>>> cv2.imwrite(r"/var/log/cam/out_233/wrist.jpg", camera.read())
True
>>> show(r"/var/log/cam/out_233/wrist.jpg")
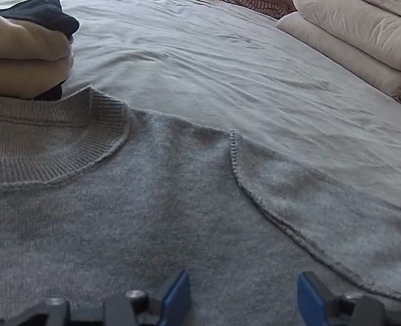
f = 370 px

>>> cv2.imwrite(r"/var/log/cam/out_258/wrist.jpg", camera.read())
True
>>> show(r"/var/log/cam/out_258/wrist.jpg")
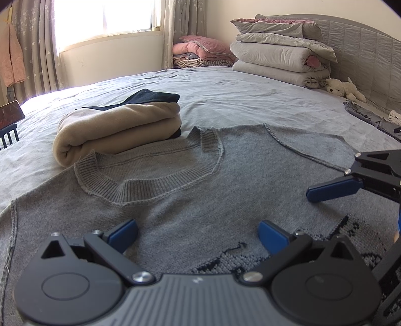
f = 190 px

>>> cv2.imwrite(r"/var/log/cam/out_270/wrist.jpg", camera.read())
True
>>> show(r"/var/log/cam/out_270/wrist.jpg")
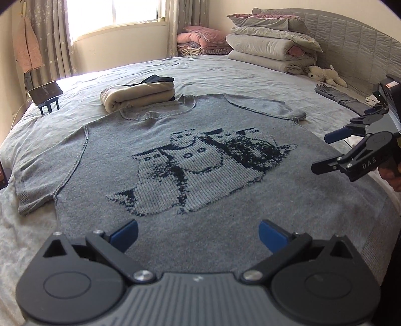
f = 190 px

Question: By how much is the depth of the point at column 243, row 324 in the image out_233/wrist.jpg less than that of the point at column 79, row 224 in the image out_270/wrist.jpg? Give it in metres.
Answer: 0.035 metres

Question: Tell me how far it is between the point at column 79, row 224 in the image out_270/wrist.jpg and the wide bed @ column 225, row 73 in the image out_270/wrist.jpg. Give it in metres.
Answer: Around 0.885 metres

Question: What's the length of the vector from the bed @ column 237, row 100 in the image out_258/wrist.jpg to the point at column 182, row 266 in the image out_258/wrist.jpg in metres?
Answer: Around 0.451 metres

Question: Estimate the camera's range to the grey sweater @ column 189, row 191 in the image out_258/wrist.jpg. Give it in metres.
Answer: Around 0.173 metres

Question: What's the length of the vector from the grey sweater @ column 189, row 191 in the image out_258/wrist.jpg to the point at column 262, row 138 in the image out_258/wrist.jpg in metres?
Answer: Around 0.151 metres

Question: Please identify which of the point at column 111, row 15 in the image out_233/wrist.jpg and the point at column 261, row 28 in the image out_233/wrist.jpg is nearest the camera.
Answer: The point at column 111, row 15 in the image out_233/wrist.jpg

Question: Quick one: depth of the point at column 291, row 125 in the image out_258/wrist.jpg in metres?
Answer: Around 0.349 metres

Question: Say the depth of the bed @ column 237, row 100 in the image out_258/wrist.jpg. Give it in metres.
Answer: Around 0.479 metres

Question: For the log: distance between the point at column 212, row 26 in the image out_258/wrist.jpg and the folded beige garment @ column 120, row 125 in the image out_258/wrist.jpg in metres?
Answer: Around 2.673 metres

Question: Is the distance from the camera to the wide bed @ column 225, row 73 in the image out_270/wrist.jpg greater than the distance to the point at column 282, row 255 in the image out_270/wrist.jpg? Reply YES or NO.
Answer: YES

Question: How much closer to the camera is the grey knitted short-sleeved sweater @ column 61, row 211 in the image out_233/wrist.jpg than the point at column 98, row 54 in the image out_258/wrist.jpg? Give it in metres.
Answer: 1.544 metres

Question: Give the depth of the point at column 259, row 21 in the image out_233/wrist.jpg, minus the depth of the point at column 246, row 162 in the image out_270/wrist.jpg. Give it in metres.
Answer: 1.022 metres

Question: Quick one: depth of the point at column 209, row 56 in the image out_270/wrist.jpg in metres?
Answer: Around 1.437 metres

